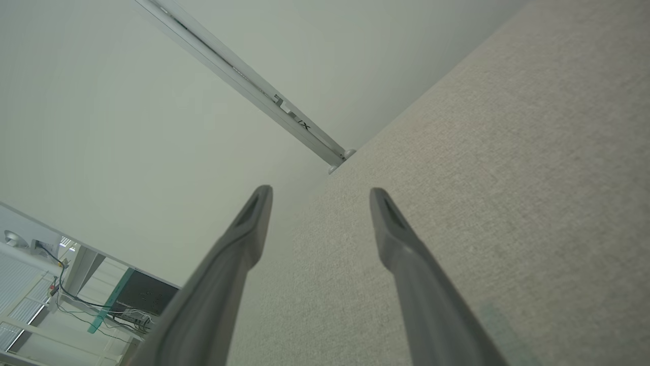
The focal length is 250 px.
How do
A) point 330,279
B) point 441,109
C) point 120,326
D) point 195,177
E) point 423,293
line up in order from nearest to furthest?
point 423,293 → point 330,279 → point 441,109 → point 195,177 → point 120,326

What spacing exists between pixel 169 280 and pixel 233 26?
1116 millimetres

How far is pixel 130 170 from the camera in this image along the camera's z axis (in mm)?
792

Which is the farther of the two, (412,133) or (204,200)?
(204,200)

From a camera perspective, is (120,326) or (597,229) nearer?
(597,229)

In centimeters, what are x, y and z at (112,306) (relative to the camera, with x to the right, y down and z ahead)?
(-134.5, 80.3, 152.6)

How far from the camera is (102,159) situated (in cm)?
77.0

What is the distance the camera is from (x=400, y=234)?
80mm

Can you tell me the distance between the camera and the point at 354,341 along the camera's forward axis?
0.654 ft

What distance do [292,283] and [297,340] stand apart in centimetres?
7.5

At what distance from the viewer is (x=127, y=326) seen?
160.7 centimetres

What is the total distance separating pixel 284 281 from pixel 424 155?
9.34 inches

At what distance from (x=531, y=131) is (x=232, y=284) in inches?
9.17

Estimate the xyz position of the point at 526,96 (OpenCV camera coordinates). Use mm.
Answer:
(178, -74, 214)

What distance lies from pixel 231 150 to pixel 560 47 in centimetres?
72.1

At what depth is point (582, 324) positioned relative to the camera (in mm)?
114

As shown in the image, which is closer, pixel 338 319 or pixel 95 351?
pixel 338 319

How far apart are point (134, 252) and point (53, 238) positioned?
55.3cm

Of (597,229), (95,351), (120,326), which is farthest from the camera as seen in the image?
(95,351)

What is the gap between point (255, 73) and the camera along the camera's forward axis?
631mm

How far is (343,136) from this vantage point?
73.3cm

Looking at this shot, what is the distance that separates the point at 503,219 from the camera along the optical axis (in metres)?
0.168

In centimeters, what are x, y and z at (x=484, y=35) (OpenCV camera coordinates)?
(36.9, -33.4, 56.0)
